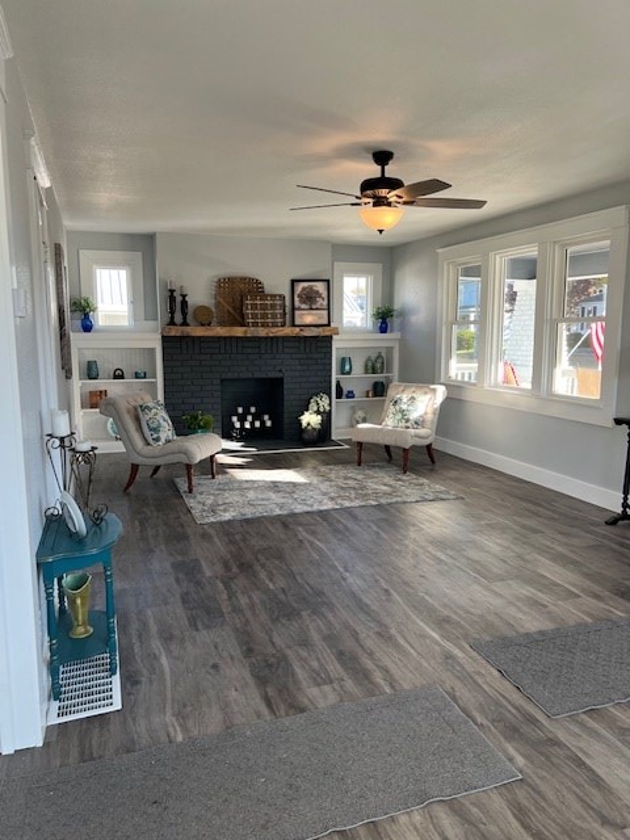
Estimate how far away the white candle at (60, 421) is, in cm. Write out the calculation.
Edges: (59, 409), (61, 438)
Physical size ~ 12.4 cm
Size in the image = sqrt((61 - 59)**2 + (438 - 409)**2) = 29 px
Focal length ~ 610 px
Distance = focal length * physical size / size in the image = 610 * 12.4 / 29 = 260.8 cm
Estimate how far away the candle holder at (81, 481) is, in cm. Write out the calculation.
Edges: (87, 442), (83, 509)
Physical size ~ 33.5 cm
Size in the image = sqrt((87 - 83)**2 + (509 - 442)**2) = 67 px
Distance = focal length * physical size / size in the image = 610 * 33.5 / 67 = 305.0 cm
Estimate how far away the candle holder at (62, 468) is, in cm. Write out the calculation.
Edges: (61, 436), (59, 491)
Physical size ~ 31.0 cm
Size in the image = sqrt((61 - 59)**2 + (491 - 436)**2) = 55 px
Distance = focal length * physical size / size in the image = 610 * 31.0 / 55 = 343.8 cm
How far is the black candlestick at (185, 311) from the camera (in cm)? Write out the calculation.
Edges: (183, 292), (185, 326)
Physical size ~ 37.9 cm
Size in the image = sqrt((185 - 183)**2 + (326 - 292)**2) = 34 px
Distance = focal length * physical size / size in the image = 610 * 37.9 / 34 = 680.0 cm
